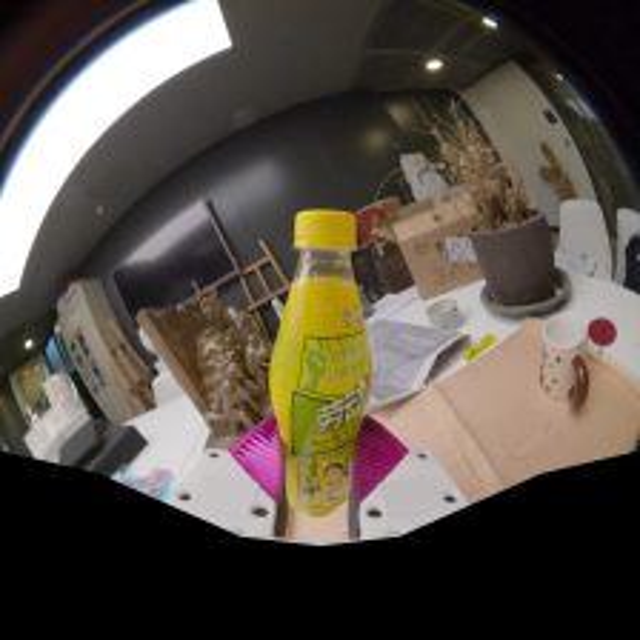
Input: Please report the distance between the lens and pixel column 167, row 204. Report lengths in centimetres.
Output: 214.9 centimetres
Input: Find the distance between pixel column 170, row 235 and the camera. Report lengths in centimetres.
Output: 216.3 centimetres
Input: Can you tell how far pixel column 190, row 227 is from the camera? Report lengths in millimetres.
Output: 2167 millimetres
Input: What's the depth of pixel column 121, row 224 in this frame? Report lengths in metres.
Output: 2.111 metres
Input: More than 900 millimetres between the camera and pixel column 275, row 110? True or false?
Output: true
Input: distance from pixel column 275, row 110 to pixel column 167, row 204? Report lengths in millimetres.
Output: 1589 millimetres
